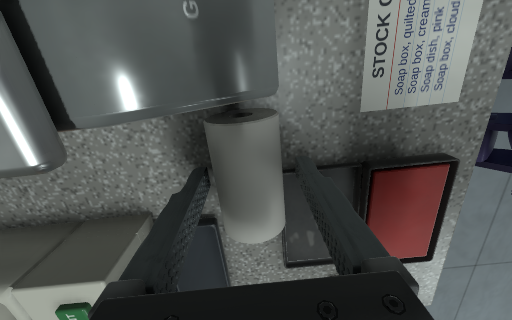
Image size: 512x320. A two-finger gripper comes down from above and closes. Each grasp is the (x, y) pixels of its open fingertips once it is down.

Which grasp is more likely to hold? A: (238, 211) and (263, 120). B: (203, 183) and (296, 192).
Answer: B

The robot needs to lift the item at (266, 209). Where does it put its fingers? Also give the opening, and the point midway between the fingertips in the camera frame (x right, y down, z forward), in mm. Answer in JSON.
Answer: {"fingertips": [[204, 174], [294, 165]], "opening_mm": 69, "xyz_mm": [-5, 8, 165]}

